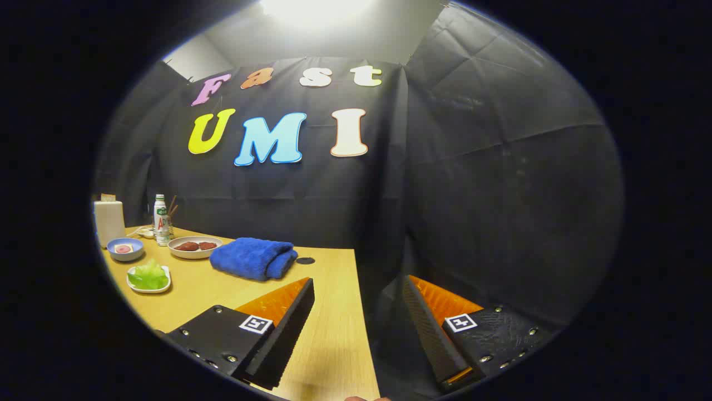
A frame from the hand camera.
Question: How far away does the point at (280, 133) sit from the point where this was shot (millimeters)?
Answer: I'd say 635mm.

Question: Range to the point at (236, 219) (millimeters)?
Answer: 632mm, roughly.

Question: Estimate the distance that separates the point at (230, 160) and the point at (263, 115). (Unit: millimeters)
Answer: Just about 273mm.

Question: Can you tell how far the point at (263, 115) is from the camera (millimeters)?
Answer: Around 617mm.

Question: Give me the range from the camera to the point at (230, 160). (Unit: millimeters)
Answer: Roughly 617mm.

